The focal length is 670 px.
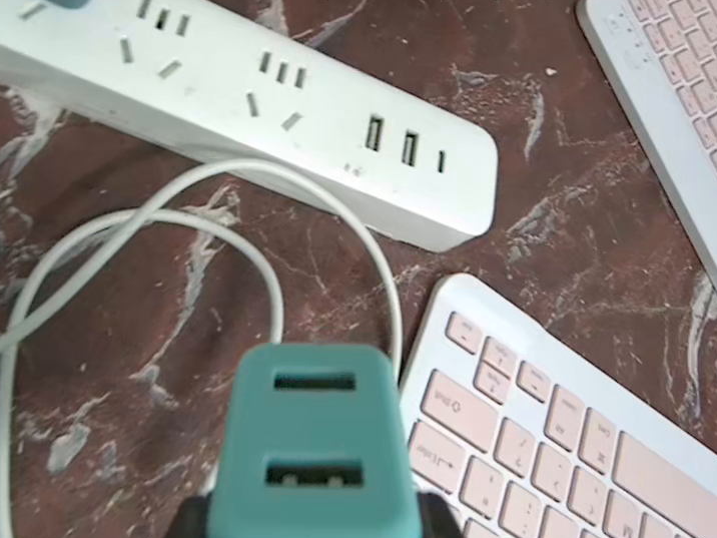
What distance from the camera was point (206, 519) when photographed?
87mm

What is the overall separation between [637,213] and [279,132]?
0.18m

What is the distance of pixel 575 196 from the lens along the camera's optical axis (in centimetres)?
29.9

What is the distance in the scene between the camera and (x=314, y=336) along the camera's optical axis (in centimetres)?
23.1

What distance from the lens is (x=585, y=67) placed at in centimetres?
31.8

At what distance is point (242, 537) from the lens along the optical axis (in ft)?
0.27

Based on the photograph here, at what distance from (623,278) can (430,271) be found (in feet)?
0.32

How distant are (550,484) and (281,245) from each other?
123 mm

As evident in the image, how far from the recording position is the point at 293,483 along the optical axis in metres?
0.09

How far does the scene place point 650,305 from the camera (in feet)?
1.01

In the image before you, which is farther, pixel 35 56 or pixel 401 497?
pixel 35 56

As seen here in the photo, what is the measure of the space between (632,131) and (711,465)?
13.6 cm

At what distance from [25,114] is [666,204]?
27.8cm

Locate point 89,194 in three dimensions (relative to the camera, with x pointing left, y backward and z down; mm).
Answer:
(83, -202, -22)

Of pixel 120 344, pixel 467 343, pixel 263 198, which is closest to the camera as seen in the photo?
pixel 120 344

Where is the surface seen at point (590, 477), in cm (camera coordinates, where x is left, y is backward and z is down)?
(-8.3, -26.8, 6.7)

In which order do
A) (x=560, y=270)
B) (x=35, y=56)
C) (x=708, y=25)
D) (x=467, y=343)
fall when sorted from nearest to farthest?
(x=35, y=56) → (x=467, y=343) → (x=560, y=270) → (x=708, y=25)

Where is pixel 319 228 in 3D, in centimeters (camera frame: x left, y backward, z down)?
(1.4, -23.8, -1.5)

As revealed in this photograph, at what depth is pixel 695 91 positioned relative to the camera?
344 millimetres

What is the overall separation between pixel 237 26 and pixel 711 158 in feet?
0.83

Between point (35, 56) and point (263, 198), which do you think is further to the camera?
point (263, 198)

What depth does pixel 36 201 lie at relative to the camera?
19.4 cm

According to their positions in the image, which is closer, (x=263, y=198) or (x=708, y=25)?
(x=263, y=198)
